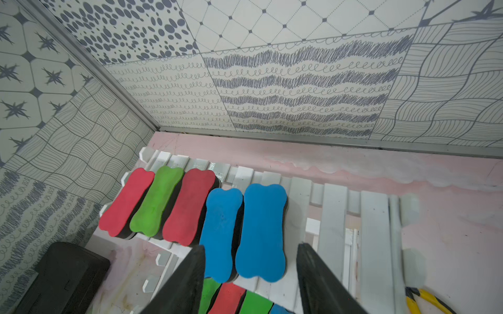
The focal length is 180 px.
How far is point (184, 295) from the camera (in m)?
0.072
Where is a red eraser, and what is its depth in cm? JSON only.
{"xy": [114, 220], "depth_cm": 18.6}
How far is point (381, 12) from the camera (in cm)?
27.2
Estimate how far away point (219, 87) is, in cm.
49.6
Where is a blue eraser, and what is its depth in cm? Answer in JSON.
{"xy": [261, 259], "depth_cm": 13.5}
